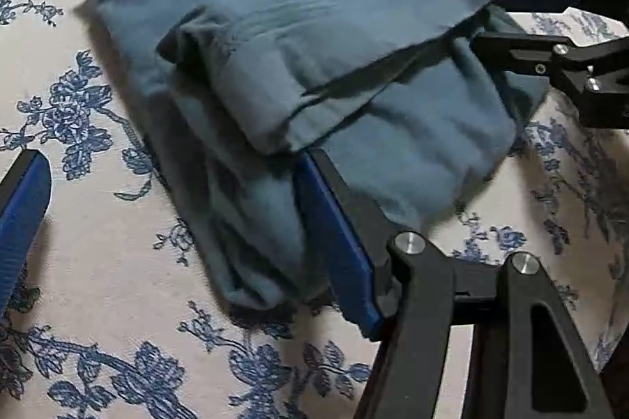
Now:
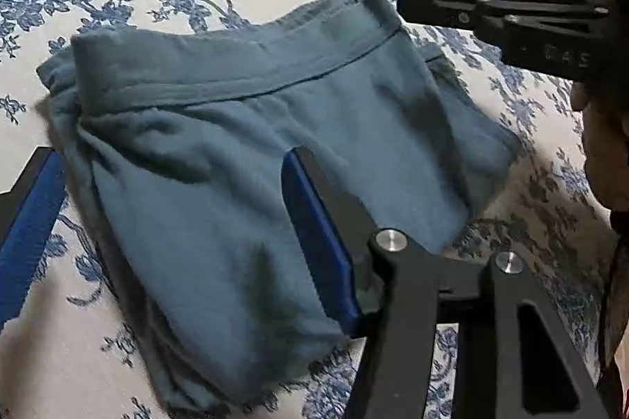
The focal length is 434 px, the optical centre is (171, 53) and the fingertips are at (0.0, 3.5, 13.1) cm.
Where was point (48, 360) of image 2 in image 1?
[93, 266]
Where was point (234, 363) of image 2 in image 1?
[298, 263]
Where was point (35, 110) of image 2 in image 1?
[74, 13]
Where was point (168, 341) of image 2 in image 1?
[229, 233]
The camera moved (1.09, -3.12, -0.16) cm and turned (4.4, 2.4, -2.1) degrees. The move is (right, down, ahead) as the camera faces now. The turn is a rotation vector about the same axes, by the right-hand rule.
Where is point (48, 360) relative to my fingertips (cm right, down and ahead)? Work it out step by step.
Same point in image 1: (93, 266)
Lens distortion: too large to triangulate
Depth ≈ 11.4 cm
Right of the camera ≈ -4.1 cm
Down from the camera ≈ 10.3 cm
Offset = (right, down, depth) - fingertips = (-4.1, 10.3, 11.4) - (0.0, 3.5, 13.1) = (-4.1, 6.8, -1.7) cm
If I closed now, would that point be between the fingertips? no
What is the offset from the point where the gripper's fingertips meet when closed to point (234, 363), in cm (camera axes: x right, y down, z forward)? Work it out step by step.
Same point in image 1: (298, 263)
Lens distortion: too large to triangulate
Depth ≈ 10.4 cm
Right of the camera ≈ 1.9 cm
Down from the camera ≈ 9.2 cm
Offset = (right, down, depth) - fingertips = (1.9, 9.2, 10.4) - (0.0, 3.5, 13.1) = (1.9, 5.7, -2.7) cm
If I closed now, would that point be between the fingertips? no
